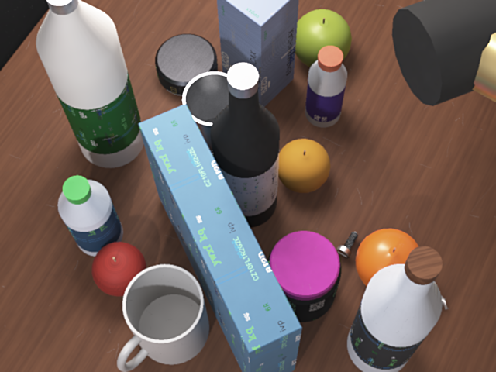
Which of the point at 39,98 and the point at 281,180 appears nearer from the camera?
the point at 281,180

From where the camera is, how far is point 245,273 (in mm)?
803

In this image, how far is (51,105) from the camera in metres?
1.117

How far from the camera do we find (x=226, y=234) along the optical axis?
82.1cm

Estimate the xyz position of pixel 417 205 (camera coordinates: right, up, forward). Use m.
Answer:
(0.219, -0.026, 1.046)

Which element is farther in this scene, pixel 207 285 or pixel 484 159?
pixel 484 159

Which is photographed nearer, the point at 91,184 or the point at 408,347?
the point at 408,347

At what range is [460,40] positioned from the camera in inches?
27.78

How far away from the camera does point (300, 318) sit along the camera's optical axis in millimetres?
961

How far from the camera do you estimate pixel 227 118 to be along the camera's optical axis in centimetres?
84.0

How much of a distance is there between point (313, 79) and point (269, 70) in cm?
6.3

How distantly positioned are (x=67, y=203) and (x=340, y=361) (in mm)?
371

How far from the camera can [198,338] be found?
92.1cm

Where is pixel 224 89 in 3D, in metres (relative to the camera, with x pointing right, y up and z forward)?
(-0.030, 0.123, 1.030)

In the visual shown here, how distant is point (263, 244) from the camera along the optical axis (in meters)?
1.027

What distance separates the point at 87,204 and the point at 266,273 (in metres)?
0.241

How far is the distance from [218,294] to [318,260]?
14.7 cm
